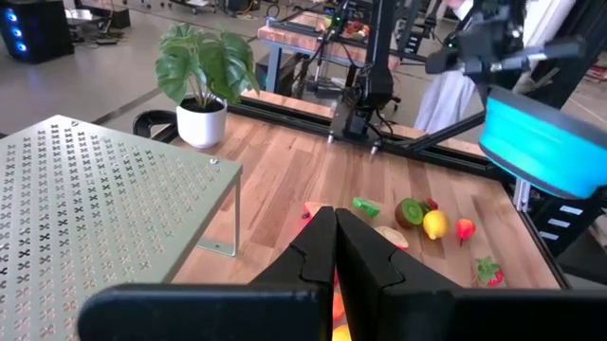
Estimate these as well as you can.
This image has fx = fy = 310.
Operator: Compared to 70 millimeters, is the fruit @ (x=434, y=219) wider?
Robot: nope
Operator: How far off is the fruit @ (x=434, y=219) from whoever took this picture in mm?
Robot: 513 millimeters
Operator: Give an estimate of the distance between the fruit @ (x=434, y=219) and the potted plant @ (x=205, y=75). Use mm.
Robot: 444 millimeters
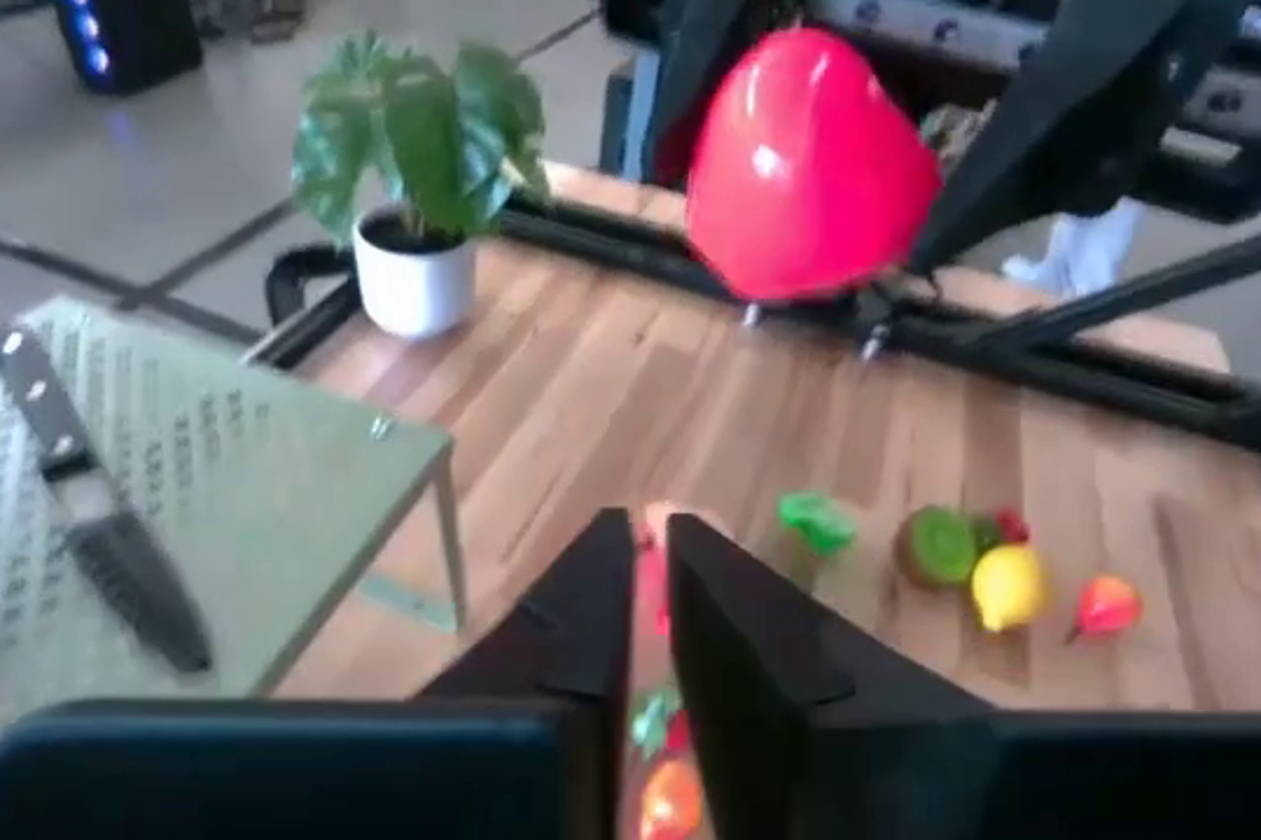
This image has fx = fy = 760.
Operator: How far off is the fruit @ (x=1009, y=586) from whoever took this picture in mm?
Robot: 447 millimeters
